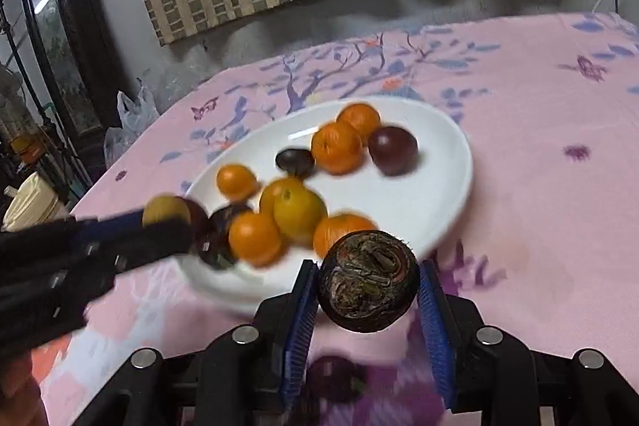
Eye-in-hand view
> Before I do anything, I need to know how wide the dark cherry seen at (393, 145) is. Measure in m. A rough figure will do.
0.04 m wide.
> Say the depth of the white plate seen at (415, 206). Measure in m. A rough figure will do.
Approximately 0.26 m.
